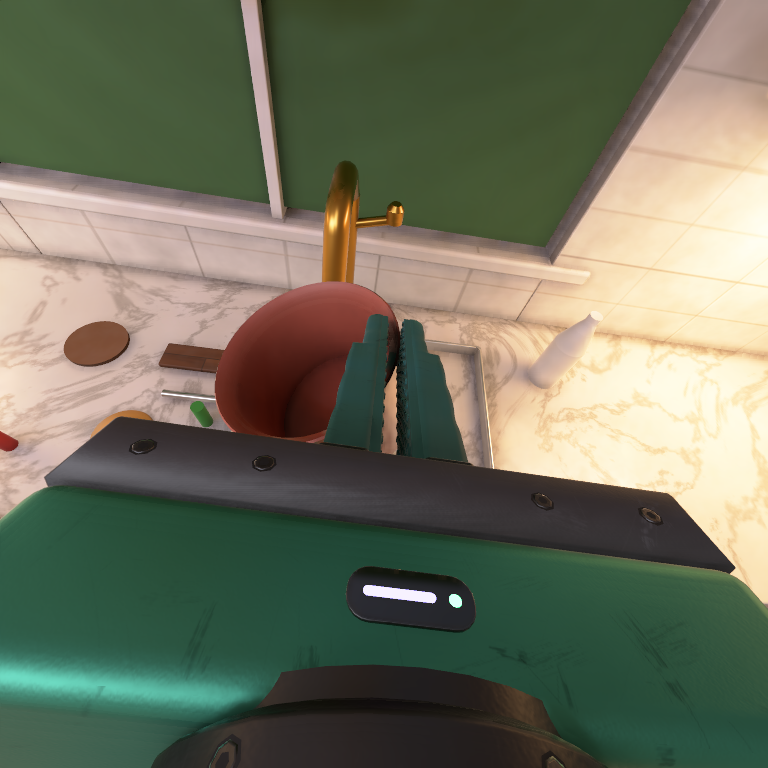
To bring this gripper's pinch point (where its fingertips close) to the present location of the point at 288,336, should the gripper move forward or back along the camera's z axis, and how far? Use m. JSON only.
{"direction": "forward", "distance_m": 0.051}

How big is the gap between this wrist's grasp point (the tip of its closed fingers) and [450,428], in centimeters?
10.5

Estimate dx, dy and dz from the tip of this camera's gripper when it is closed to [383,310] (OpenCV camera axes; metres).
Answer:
(-0.005, -0.016, 0.006)

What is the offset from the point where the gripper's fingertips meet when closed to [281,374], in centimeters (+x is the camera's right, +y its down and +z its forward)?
(-8.3, 2.0, 6.3)

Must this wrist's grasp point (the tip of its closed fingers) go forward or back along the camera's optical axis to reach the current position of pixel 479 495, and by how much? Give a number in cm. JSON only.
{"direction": "back", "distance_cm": 13.3}

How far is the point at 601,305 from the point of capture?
2.988 ft

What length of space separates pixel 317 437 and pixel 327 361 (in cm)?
12.8

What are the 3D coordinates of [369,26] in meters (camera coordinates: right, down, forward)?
(-0.022, -0.535, 0.530)

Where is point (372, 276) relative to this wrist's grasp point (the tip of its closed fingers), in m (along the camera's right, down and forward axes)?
(-0.034, -0.239, 0.672)

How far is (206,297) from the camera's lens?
882mm

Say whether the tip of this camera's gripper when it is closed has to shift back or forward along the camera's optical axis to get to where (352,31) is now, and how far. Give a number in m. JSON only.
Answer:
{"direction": "forward", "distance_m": 0.329}

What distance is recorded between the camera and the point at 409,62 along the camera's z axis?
1.841ft

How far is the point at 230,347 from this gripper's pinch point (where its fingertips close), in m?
0.106

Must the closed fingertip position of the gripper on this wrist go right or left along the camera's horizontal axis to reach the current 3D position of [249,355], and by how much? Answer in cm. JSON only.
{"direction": "left", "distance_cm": 9.5}

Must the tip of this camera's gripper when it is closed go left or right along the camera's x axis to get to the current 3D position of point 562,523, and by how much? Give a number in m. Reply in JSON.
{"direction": "right", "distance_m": 0.030}

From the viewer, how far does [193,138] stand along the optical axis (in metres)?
0.673

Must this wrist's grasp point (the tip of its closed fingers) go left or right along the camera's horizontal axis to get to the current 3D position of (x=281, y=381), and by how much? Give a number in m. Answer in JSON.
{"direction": "left", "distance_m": 0.084}

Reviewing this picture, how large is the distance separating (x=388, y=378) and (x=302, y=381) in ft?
0.420

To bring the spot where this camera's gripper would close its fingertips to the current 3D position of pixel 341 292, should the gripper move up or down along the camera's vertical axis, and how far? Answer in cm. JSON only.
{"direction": "up", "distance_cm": 3.2}

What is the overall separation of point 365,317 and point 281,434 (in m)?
0.106
